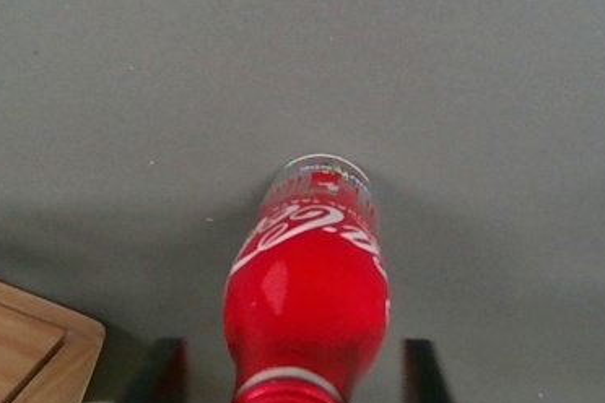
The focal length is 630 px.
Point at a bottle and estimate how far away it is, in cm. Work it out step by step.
Pixel: (303, 314)
Opposite edges: (227, 343), (376, 353)
Span in the image = √((376 − 227)² + (353 − 343)²) = 149 px
Actual span ≈ 4.1 cm
Depth = focal length × actual span / span in the image = 630 × 4.1 / 149 = 17.3 cm
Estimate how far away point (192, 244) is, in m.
0.306
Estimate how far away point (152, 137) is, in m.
0.295
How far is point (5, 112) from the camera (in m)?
0.293
